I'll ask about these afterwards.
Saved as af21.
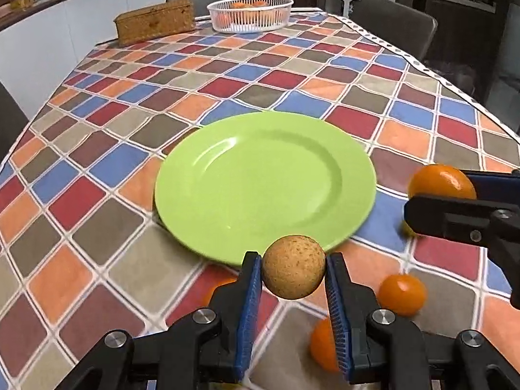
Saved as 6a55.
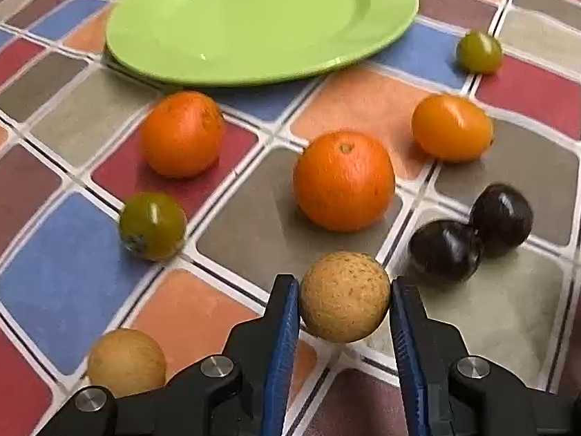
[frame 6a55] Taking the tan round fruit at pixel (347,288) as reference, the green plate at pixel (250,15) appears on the left side in the photo.
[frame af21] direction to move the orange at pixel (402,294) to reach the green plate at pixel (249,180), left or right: left
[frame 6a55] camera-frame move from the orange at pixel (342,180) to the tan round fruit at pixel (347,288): 0 cm right, 3 cm down and 4 cm back
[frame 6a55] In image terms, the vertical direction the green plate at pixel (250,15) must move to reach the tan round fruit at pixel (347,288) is down.
